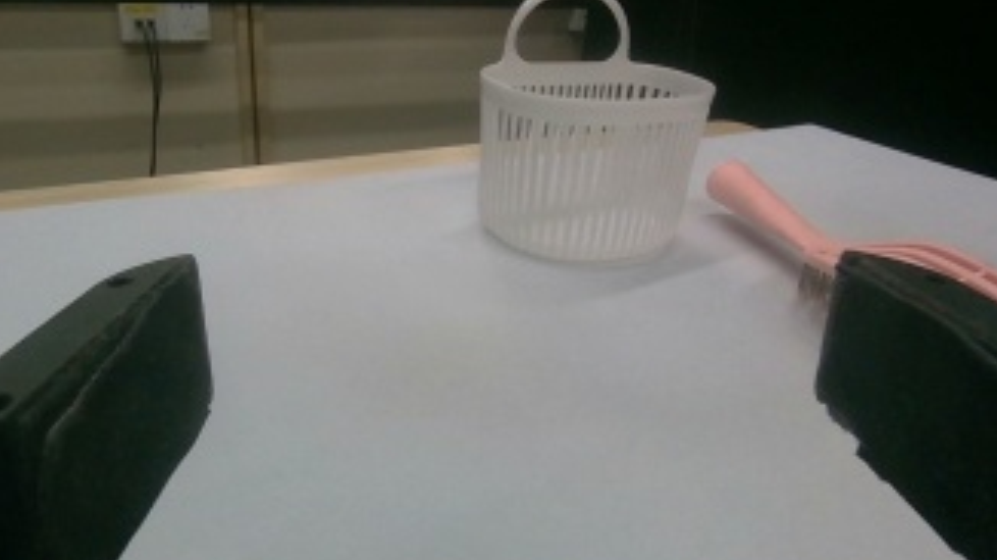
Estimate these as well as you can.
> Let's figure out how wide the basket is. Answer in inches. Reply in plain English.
Probably around 4.7 inches.
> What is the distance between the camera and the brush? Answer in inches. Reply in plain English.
15.4 inches, roughly.
